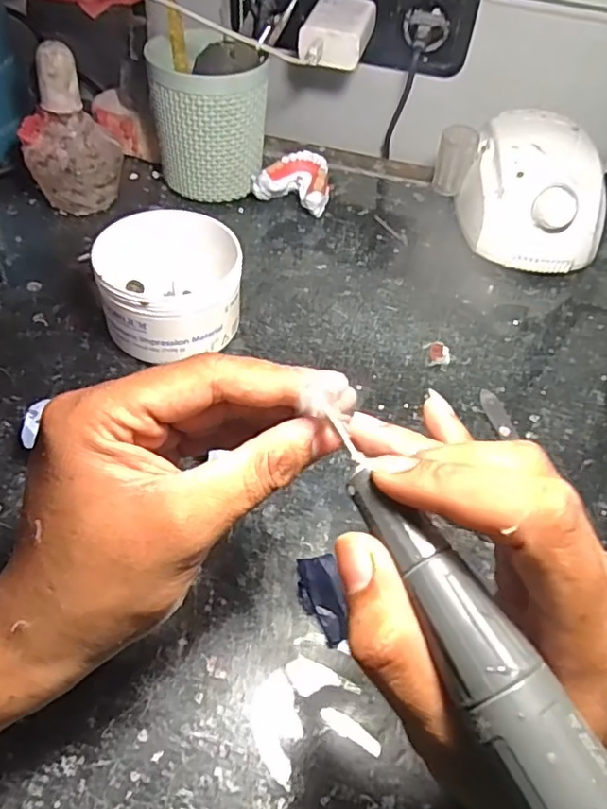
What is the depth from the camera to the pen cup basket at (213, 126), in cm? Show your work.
Opposite edges: (205, 29), (205, 202)
Physical size across the view ≈ 14.6 cm
Apparent size = 202 - 29 = 173 px
Focal length ≈ 600 px
Depth = focal length * physical size / apparent size = 600 * 14.6 / 173 = 50.6 cm
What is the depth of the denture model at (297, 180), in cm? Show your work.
Opposite edges: (251, 186), (330, 187)
Physical size across the view ≈ 7.0 cm
Apparent size = sqrt((330 - 251)^2 + (187 - 186)^2) = 79 px
Depth = focal length * physical size / apparent size = 600 * 7.0 / 79 = 53.2 cm
